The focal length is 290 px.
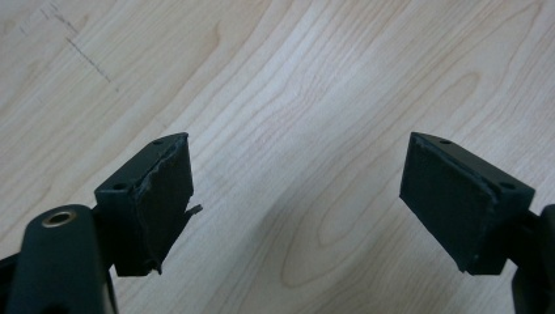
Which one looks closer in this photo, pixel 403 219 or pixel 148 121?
pixel 403 219

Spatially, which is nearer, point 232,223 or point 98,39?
point 232,223

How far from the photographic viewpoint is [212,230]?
0.129 meters

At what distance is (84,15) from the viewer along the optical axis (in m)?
0.204

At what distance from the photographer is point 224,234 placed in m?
0.128

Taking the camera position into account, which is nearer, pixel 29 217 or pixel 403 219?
pixel 403 219

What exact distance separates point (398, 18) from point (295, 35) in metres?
0.054

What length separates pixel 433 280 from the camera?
10.5cm

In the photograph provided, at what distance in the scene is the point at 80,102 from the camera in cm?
17.5

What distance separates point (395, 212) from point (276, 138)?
62 millimetres

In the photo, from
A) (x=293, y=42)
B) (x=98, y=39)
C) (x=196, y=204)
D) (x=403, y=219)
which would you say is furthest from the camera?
(x=98, y=39)

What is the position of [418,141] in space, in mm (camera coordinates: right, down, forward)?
(40, -4, 80)

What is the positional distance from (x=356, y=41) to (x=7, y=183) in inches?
8.42

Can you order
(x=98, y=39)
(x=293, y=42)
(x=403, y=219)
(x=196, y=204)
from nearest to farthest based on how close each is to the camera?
1. (x=403, y=219)
2. (x=196, y=204)
3. (x=293, y=42)
4. (x=98, y=39)

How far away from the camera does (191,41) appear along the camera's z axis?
0.566 ft

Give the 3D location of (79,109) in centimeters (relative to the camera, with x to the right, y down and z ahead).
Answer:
(-12.2, -3.0, 17.3)

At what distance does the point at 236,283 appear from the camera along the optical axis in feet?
0.392

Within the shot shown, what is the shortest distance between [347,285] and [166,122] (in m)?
0.121

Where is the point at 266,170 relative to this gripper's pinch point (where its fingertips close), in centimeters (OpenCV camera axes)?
(-1.5, 0.4, 2.2)

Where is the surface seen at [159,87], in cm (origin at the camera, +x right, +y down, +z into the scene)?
(-6.9, -4.1, 16.5)

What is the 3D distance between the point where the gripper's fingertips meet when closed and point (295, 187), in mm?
20

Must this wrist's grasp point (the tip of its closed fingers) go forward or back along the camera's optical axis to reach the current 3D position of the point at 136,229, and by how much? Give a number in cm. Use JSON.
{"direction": "back", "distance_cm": 4.6}

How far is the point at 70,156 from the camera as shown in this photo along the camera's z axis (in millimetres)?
162

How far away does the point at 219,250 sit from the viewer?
0.413 feet

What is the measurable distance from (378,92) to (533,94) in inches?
2.46

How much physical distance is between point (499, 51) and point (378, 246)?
0.106 m

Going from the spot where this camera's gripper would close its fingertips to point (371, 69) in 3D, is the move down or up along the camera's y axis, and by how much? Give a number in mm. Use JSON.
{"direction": "up", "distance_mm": 45}
